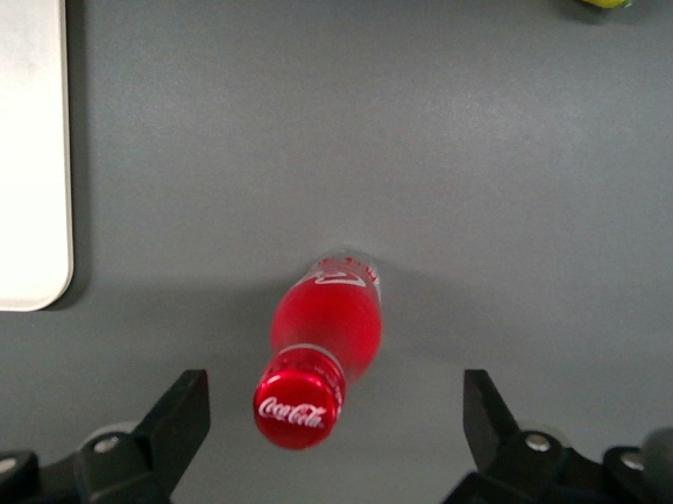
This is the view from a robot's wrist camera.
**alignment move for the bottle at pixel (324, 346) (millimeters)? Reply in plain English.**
It needs 3 mm left and 9 mm up.

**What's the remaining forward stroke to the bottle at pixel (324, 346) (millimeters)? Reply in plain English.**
8 mm ahead.

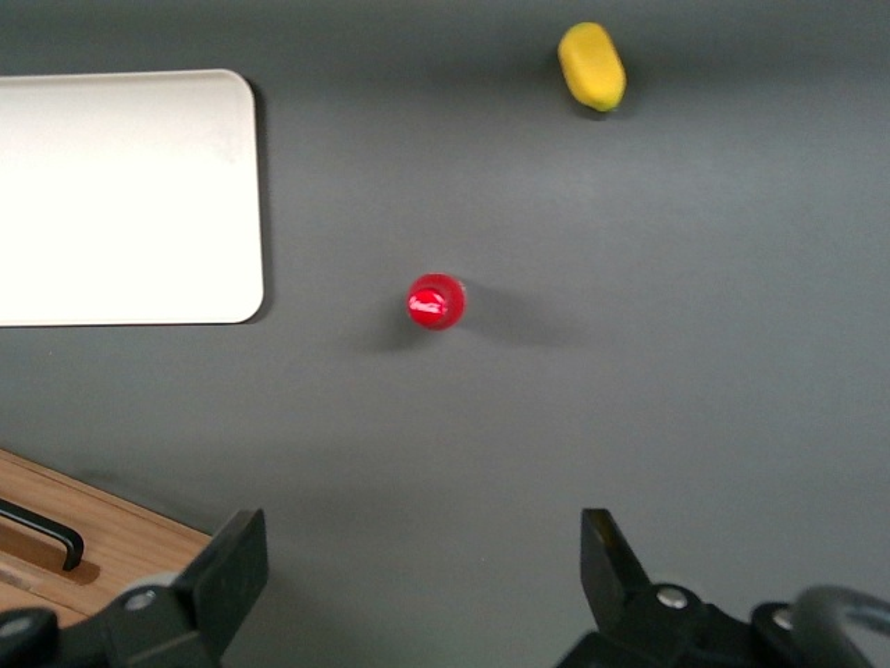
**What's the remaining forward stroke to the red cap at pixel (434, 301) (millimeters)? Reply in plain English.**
338 mm ahead.

